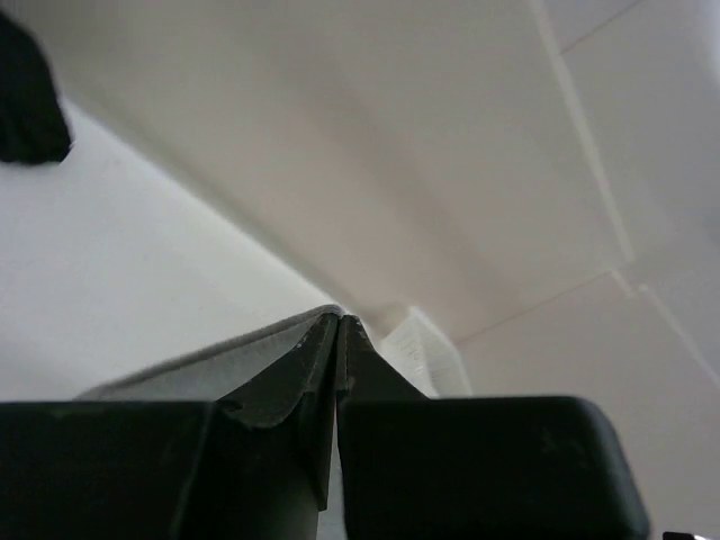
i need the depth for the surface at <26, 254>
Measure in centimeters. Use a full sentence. Relative to the camera, the surface at <26, 254> sits at a depth of 41.2 centimeters.
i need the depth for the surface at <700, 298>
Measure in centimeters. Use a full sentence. Relative to the camera, the surface at <700, 298> sits at a depth of 85.2 centimeters.
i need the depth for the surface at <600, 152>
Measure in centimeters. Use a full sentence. Relative to the camera, the surface at <600, 152> sits at a depth of 72.9 centimeters.
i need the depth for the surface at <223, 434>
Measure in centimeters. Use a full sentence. Relative to the camera, the surface at <223, 434> sits at a depth of 3.6 centimeters.
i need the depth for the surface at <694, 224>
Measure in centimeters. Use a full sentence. Relative to the camera, the surface at <694, 224> sits at a depth of 87.4 centimeters.
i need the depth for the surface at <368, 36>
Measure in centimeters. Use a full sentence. Relative to the camera, the surface at <368, 36> sits at a depth of 56.5 centimeters.
